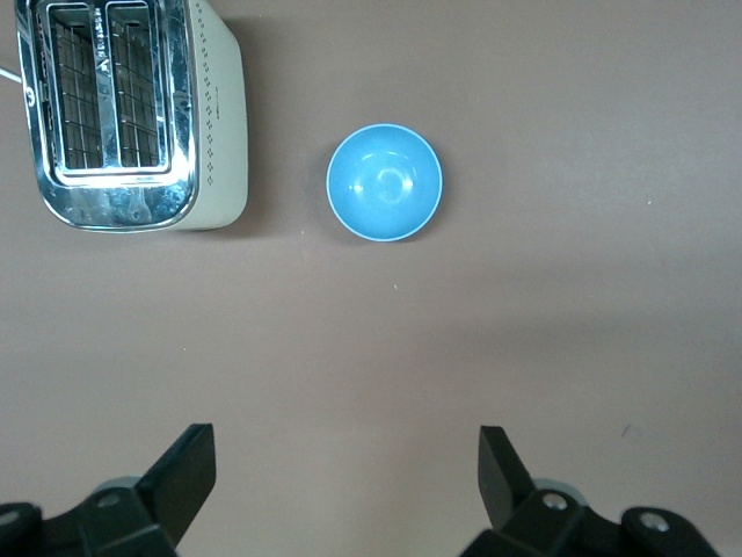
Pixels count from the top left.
Quick check: width of the blue bowl (metres)? A rough figure will do. Format: JSON -> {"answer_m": 0.14}
